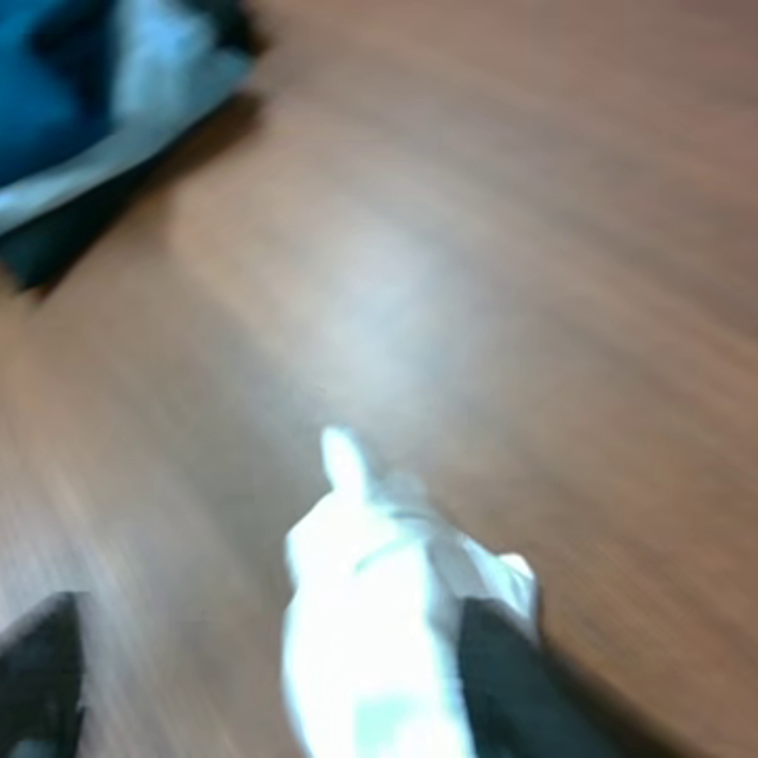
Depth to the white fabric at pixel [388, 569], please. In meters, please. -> 0.269
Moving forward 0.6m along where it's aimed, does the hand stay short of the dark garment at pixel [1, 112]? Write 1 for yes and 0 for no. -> 0
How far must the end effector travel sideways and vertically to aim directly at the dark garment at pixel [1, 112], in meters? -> 0.179 to the left; 0.045 up
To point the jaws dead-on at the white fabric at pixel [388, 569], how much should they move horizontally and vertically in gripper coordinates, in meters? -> 0.039 to the right; 0.110 down
